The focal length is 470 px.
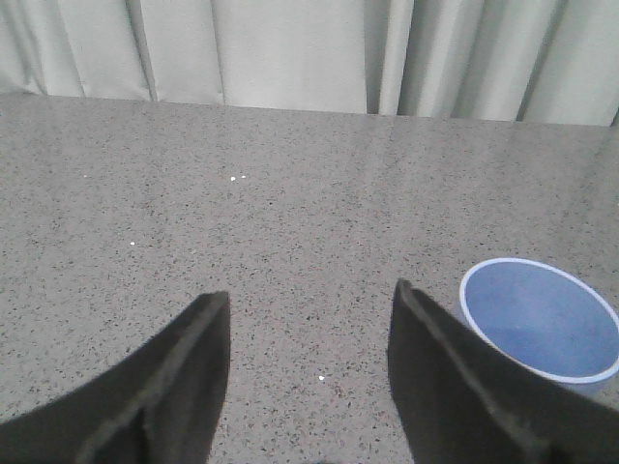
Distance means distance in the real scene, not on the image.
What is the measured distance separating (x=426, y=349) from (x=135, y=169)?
0.46 metres

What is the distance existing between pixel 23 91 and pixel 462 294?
0.61 metres

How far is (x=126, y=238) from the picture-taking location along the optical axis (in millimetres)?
409

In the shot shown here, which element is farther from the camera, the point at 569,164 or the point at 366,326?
the point at 569,164

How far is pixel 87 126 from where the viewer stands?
0.56 meters

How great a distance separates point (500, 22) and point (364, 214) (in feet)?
1.13

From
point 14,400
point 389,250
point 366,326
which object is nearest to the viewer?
point 14,400

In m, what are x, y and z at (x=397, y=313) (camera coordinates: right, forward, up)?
(0.020, 0.111, -0.024)

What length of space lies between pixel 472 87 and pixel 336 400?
0.52 m

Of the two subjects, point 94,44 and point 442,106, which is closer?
point 94,44

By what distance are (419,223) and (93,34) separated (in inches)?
17.27

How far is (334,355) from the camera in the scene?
329 mm

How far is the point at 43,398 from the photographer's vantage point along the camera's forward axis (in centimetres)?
28.8

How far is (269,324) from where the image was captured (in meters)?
0.35

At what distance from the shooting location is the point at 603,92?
2.130ft

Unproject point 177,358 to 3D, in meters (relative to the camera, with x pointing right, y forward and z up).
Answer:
(-0.023, 0.084, -0.026)

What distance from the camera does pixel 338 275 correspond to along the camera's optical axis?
1.290ft

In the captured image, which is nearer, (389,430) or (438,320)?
(438,320)

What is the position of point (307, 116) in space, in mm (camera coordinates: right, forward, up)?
(-4, 626, 124)

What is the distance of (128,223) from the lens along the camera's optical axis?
1.394 feet

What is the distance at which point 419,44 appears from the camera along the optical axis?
63.4 cm

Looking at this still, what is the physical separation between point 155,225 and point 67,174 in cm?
12.8

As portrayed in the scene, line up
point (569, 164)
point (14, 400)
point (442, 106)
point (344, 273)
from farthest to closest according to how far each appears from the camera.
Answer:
point (442, 106) → point (569, 164) → point (344, 273) → point (14, 400)
